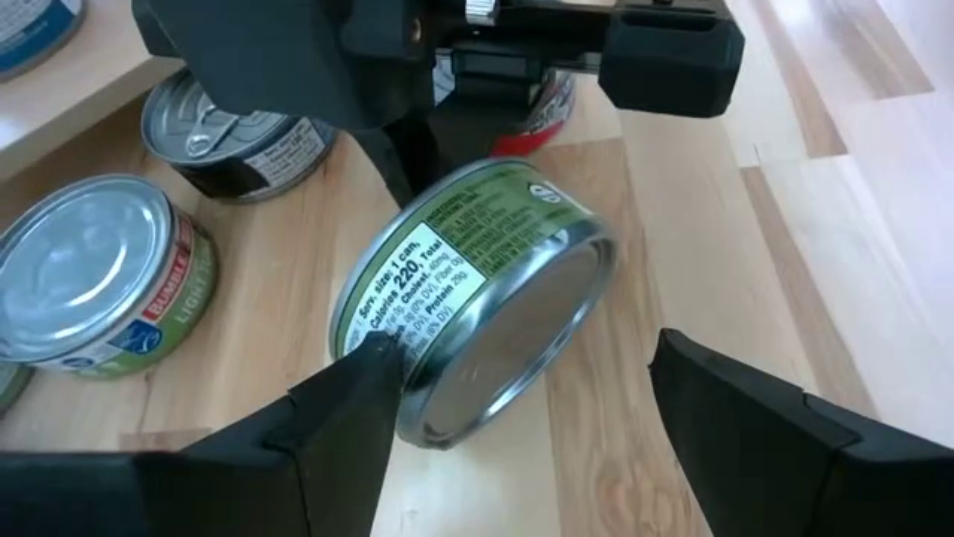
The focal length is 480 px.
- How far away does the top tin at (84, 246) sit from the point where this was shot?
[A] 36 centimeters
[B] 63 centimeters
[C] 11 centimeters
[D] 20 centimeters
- D
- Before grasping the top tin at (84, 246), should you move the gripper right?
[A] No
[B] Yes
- A
